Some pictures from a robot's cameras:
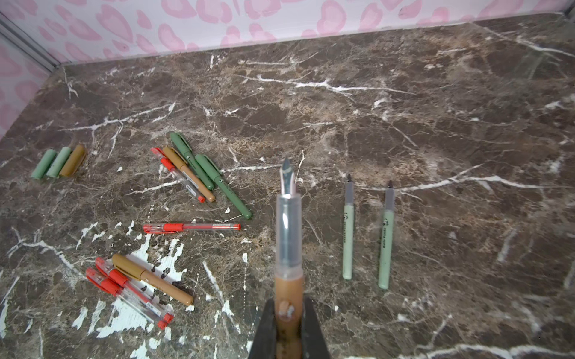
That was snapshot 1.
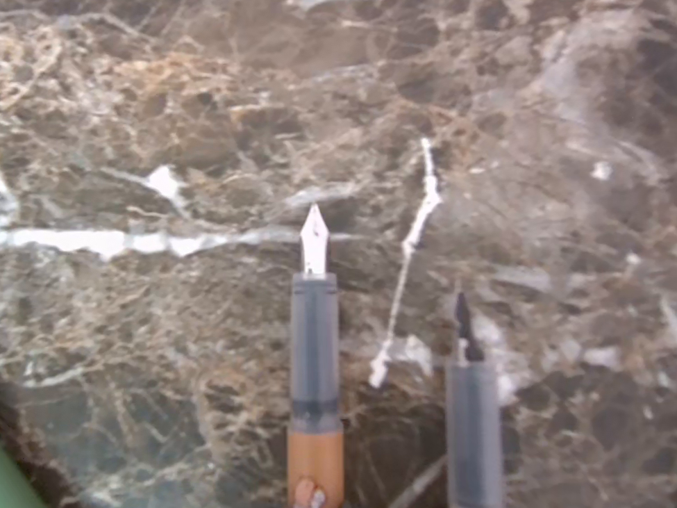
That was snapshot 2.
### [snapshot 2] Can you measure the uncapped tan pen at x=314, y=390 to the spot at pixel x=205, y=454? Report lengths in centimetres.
3.4

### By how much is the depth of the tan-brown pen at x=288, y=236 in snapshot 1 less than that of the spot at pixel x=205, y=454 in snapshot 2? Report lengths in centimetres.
2.6

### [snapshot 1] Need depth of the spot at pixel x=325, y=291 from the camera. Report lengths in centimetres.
23.3

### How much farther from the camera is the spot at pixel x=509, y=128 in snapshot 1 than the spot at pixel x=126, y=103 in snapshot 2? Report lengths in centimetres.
15.7

